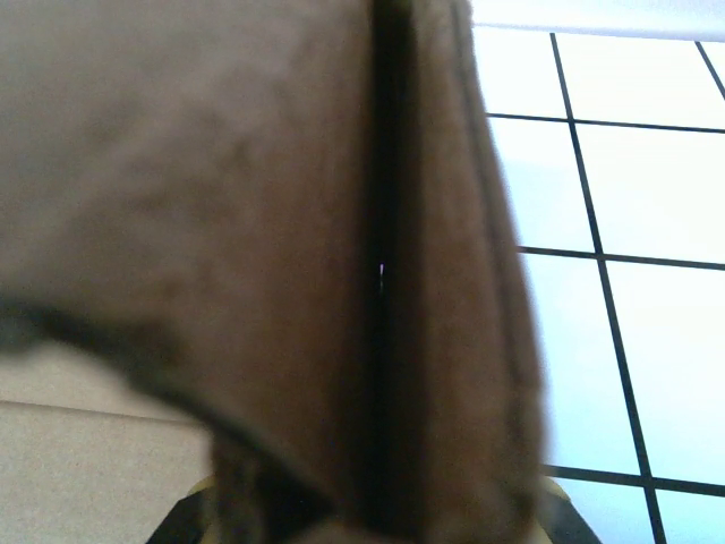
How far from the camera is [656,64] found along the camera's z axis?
29.8cm

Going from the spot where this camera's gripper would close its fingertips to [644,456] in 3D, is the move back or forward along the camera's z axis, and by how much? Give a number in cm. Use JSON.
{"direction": "forward", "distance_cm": 7.1}

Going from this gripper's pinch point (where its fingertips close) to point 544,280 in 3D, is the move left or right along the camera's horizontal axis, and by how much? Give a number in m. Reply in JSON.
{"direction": "right", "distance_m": 0.082}

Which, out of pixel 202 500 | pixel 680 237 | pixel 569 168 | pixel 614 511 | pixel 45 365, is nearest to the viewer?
pixel 202 500

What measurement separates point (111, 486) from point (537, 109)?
28.9cm

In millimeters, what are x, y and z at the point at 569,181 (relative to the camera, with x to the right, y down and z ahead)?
(111, -51, 240)

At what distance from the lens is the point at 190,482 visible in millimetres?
161

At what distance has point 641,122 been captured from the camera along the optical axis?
26.5 centimetres

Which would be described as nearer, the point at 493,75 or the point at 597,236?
the point at 597,236

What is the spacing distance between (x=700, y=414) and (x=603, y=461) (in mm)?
46

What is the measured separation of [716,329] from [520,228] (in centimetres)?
9.3

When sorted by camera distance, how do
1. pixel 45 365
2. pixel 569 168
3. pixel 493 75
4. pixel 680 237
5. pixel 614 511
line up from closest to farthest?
pixel 614 511, pixel 45 365, pixel 680 237, pixel 569 168, pixel 493 75

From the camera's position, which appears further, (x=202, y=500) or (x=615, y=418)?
(x=615, y=418)

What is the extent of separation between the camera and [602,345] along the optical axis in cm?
18.9

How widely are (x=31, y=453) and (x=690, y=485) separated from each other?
0.243 metres

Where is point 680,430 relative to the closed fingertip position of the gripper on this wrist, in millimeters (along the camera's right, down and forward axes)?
(120, 24, 76)

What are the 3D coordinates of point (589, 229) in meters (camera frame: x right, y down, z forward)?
(0.114, -0.024, 0.222)

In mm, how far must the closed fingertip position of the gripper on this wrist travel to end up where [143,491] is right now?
113

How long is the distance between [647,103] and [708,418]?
19.7cm

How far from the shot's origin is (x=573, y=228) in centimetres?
22.3

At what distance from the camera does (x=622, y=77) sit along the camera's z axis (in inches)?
11.39

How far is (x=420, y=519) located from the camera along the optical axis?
56 mm

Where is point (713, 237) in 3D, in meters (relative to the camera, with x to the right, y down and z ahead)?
(0.174, -0.019, 0.219)

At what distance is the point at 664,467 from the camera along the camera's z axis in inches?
6.39

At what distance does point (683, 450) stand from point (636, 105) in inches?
8.18

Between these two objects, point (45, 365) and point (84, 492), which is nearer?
point (84, 492)

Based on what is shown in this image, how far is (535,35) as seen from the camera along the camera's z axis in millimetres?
316
